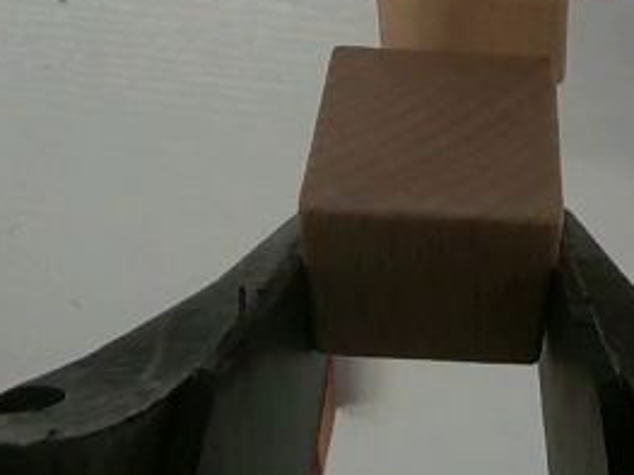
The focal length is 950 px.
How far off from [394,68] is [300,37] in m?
0.12

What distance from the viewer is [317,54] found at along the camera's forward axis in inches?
9.49

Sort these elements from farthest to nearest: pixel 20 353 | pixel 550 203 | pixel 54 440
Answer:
pixel 20 353 → pixel 550 203 → pixel 54 440

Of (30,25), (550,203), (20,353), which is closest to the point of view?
(550,203)

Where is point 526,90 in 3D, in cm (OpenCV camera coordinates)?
(2.7, -1.9, 11.9)

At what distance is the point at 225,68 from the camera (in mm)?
249

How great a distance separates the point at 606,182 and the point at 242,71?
0.10 meters

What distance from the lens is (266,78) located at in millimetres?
249

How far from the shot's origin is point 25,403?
8.1cm

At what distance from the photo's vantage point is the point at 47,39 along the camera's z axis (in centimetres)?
25.4

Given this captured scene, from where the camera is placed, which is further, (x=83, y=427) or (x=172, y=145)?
(x=172, y=145)

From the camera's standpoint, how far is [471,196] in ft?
0.36

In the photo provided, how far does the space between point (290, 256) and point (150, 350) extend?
3.1 centimetres

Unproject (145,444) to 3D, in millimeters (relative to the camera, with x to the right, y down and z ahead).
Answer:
(-11, 14, 70)

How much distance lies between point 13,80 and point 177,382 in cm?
20.0

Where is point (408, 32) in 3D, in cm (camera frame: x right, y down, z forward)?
(1.4, -3.1, 14.0)

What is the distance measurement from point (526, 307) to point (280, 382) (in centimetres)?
3.1

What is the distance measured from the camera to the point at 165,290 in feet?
1.02

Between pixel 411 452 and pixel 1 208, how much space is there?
159 millimetres

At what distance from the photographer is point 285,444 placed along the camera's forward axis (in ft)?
0.37

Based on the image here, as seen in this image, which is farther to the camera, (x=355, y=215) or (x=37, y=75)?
(x=37, y=75)

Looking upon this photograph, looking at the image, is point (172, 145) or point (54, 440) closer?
point (54, 440)

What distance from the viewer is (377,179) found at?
11.3 centimetres
